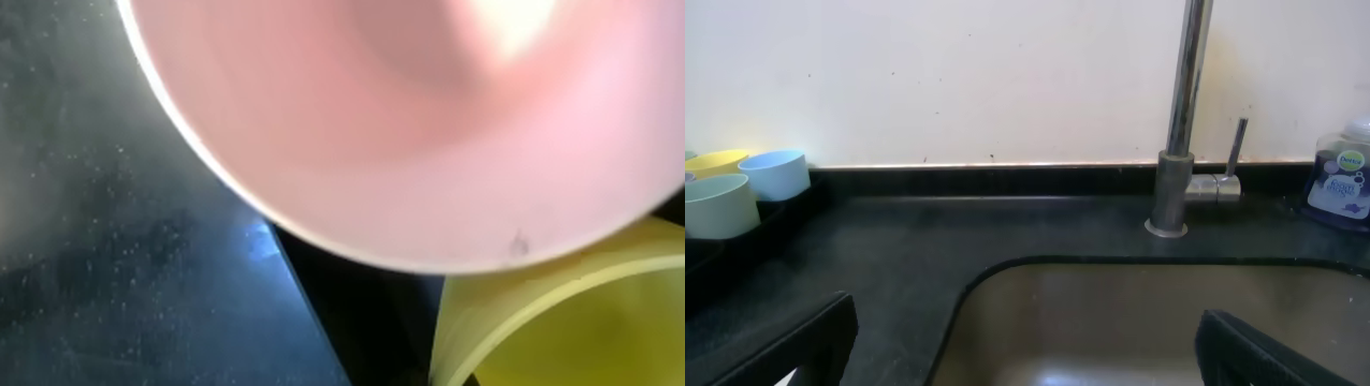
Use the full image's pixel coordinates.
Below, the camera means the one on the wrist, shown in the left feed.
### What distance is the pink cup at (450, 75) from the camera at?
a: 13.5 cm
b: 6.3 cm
a

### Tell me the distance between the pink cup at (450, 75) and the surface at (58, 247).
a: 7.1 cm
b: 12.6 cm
b

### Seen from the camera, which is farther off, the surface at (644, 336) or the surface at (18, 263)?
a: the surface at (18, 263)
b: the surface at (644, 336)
a

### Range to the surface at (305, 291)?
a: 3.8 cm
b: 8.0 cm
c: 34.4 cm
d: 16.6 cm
d

